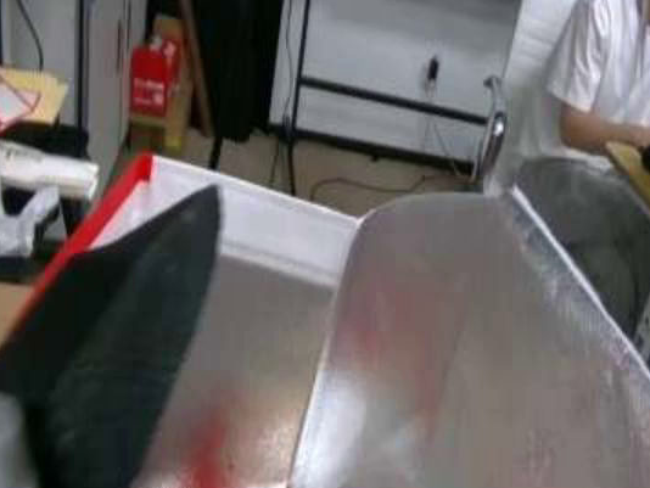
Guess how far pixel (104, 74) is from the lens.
191.7 centimeters
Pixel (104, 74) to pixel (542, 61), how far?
138.6 centimeters
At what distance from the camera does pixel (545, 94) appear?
163.2 centimeters
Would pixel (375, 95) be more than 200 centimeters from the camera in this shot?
yes
